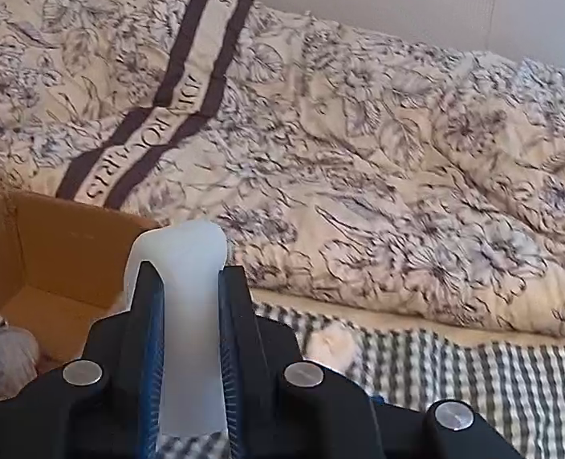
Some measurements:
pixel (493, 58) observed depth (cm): 87
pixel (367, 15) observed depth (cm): 117
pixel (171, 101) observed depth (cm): 86
